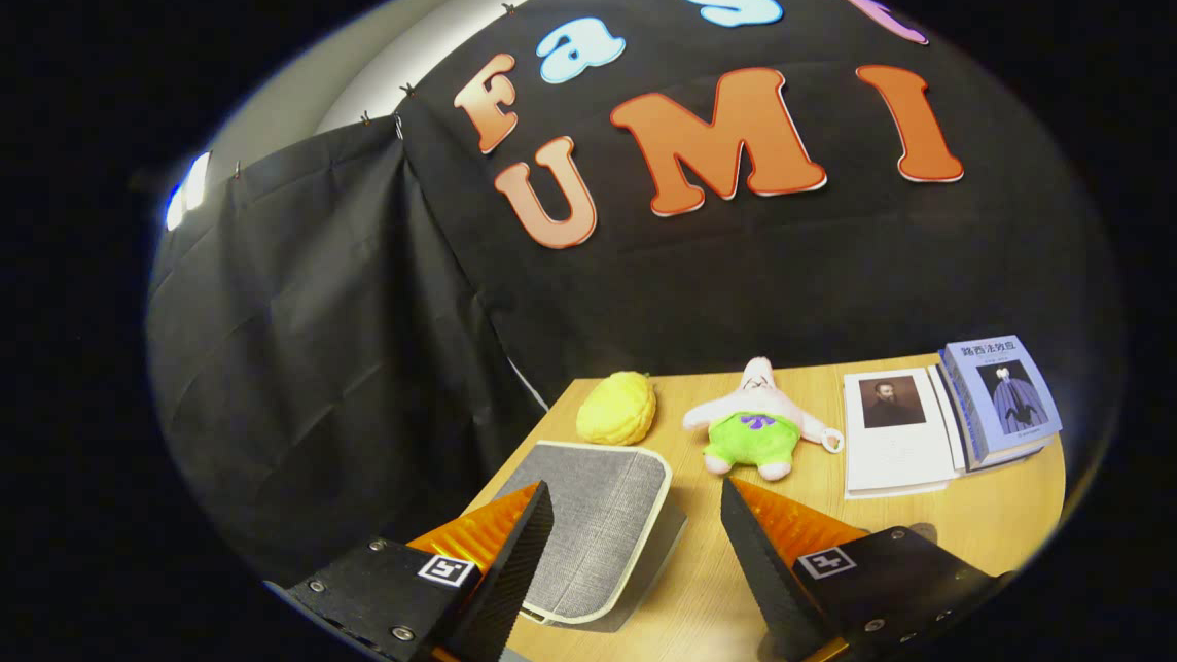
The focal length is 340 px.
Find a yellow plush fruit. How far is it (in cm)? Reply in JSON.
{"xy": [616, 408], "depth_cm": 62.5}
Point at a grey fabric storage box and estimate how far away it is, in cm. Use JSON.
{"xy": [597, 523], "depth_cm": 32.2}
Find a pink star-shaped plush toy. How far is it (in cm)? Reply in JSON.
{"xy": [757, 420], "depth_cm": 46.3}
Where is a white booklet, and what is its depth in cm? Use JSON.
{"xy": [896, 432], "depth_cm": 39.6}
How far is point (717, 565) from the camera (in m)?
0.37
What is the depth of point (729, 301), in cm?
74.9
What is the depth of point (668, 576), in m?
0.38
